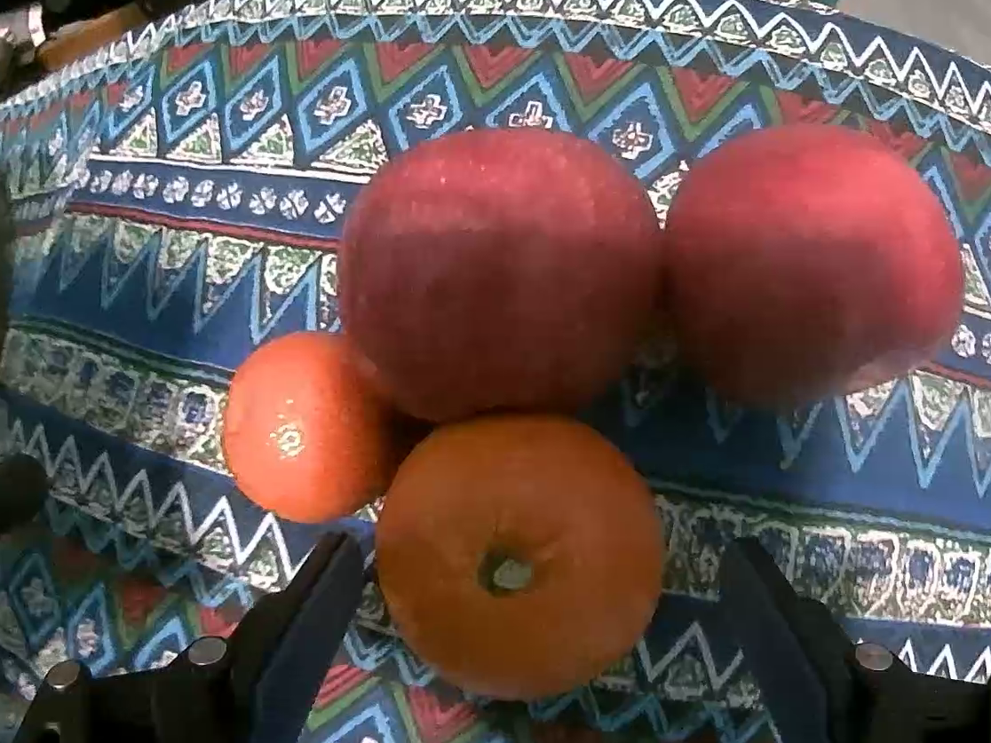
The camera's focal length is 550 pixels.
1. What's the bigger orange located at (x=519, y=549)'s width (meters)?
~0.056 m
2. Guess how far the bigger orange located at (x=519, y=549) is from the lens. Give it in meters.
~0.092 m
